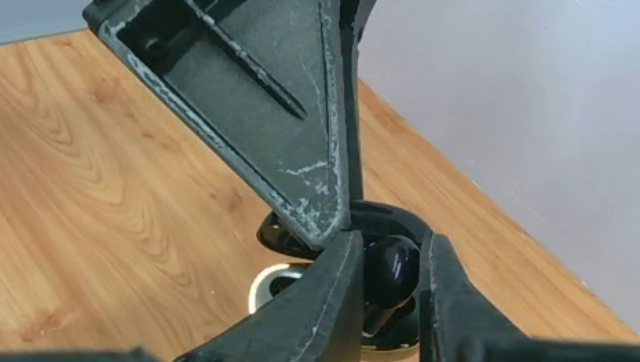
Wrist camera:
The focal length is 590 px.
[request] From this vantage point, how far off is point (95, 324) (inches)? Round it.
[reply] 18 in
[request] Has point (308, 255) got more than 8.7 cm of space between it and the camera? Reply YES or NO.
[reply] YES
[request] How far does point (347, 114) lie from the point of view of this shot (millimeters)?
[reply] 171 mm
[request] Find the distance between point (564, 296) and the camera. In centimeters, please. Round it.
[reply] 56 cm
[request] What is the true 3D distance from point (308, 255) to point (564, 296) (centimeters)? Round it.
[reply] 47 cm
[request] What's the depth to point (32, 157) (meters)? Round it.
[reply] 0.56 m
